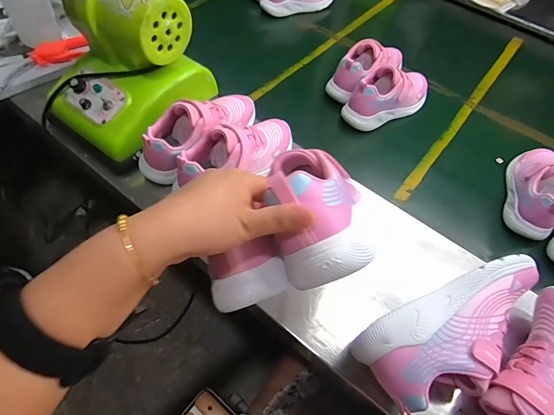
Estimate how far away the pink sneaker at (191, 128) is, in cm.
55.7
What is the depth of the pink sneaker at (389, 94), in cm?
70.5
